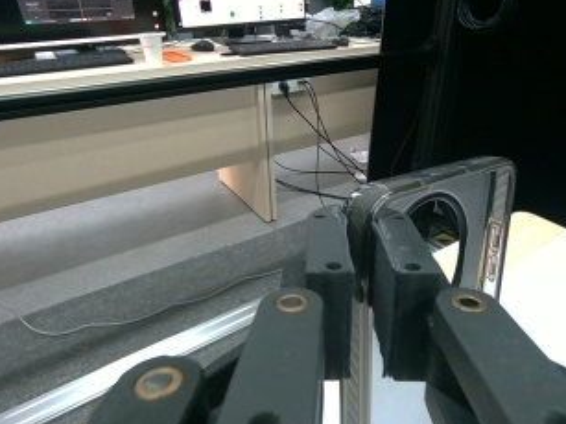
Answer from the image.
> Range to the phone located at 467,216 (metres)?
Its depth is about 0.140 m.
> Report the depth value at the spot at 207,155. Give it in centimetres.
That's 162.9 cm.
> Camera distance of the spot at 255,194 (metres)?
Approximately 1.929 m.
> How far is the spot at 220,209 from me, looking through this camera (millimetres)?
The depth is 2042 mm.
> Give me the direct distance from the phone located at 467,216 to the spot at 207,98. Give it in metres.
Roughly 1.478 m in a straight line.
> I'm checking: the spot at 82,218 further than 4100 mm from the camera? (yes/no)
no
